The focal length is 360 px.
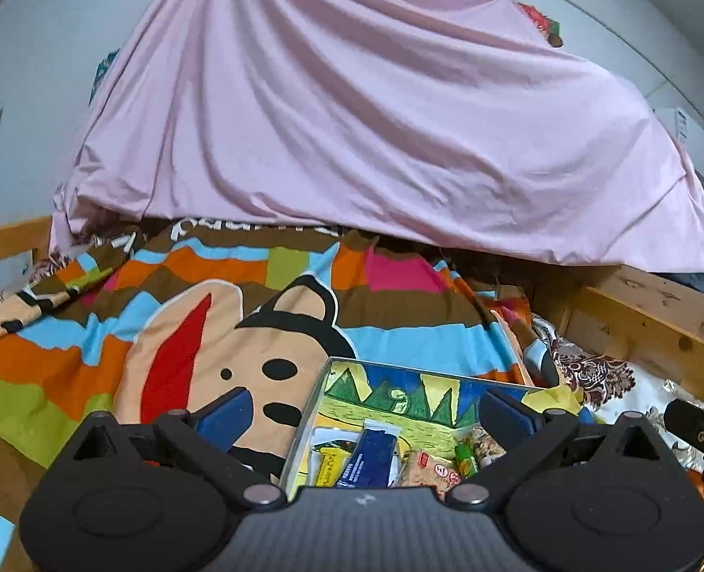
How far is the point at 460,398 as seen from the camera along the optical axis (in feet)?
1.412

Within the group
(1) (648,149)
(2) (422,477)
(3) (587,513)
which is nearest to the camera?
(3) (587,513)

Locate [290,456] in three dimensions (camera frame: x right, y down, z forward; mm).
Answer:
(-61, 163, 311)

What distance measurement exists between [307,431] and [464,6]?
1.185m

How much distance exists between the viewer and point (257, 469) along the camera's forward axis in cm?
29.8

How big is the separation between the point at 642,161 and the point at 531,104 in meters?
0.288

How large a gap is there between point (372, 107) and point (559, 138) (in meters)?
0.367

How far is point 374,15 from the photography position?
60.2 centimetres

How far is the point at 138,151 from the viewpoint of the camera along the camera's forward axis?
0.615 meters

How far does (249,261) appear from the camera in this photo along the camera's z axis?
1.724 ft

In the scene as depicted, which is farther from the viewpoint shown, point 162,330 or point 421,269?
point 421,269

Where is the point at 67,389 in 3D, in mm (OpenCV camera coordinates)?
(-301, 103, 271)

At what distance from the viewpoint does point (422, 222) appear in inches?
24.00

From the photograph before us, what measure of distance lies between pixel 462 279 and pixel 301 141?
0.404 m

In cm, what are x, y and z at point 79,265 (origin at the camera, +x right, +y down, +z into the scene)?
(-47.1, -4.3, 47.8)

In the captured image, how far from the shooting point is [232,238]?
1.855 ft

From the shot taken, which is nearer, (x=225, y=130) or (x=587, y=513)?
(x=587, y=513)

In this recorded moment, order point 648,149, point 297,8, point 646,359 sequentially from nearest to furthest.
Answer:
point 646,359, point 648,149, point 297,8

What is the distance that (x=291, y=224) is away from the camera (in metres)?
0.604

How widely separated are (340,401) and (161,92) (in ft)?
2.517

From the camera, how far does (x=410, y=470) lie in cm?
29.0

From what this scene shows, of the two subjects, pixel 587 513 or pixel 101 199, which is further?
pixel 101 199

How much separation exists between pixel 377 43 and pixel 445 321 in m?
0.575
